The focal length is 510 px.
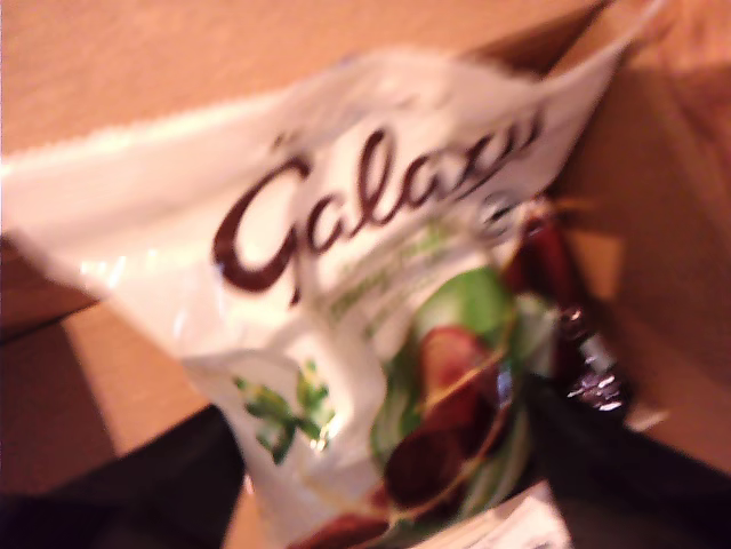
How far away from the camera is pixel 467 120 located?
3.82 inches

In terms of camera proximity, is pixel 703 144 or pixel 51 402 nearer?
pixel 703 144

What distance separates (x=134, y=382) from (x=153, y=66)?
86 millimetres

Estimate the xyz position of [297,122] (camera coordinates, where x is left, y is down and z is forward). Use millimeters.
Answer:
(13, -27, 88)

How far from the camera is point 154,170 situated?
0.081 m

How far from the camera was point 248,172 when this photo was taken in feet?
0.290

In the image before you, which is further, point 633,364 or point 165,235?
point 633,364

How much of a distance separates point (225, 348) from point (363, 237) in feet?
0.108

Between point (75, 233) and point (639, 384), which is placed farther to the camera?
point (639, 384)

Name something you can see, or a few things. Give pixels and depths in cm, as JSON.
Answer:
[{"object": "white Galaxy bag", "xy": [378, 296], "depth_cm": 10.8}]

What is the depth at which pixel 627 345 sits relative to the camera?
13.4 centimetres

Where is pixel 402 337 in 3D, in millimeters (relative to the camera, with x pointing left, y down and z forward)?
(-6, 12, 112)

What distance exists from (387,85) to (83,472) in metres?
0.124

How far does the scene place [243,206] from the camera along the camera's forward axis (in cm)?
9.0

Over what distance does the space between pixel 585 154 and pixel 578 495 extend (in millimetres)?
73

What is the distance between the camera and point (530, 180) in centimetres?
12.0

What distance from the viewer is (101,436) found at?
0.137 metres

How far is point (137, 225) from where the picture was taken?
0.086 meters
